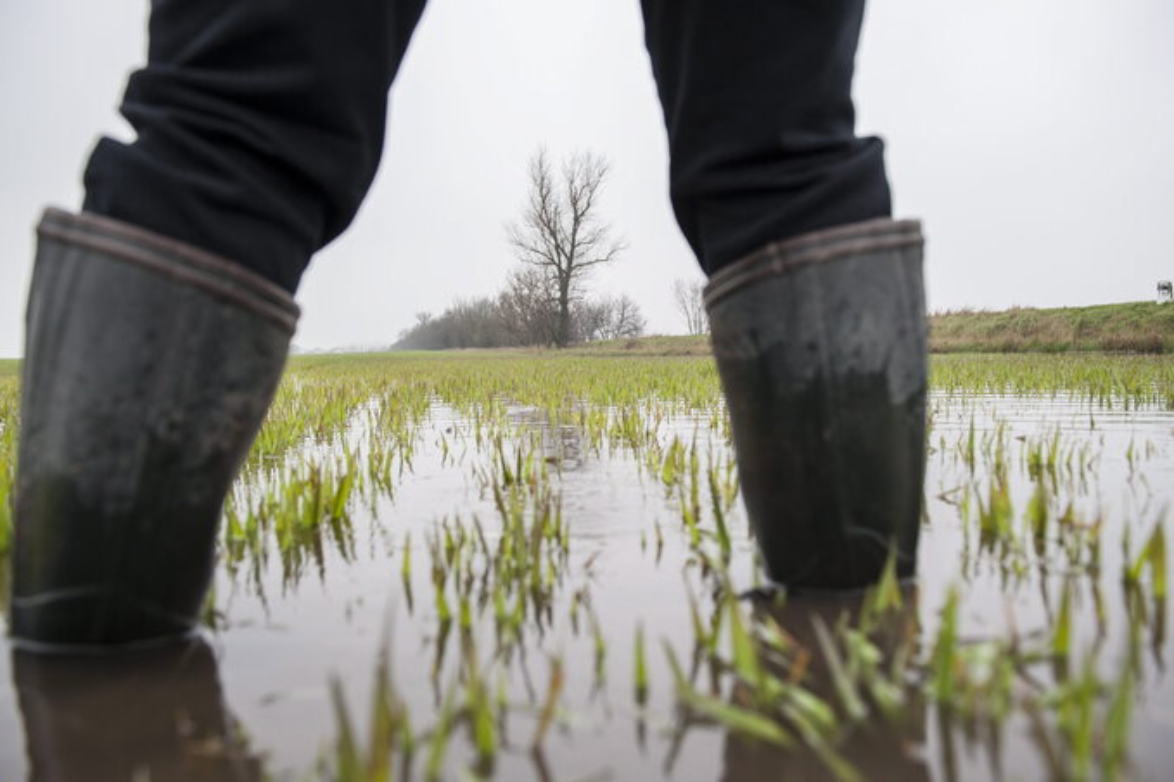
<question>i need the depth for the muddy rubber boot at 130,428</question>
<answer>around 26.6 inches</answer>
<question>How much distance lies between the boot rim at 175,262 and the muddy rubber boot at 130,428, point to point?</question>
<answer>around 4.0 inches</answer>
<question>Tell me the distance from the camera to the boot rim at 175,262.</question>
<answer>around 26.7 inches</answer>
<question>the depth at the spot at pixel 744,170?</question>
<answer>around 30.8 inches</answer>
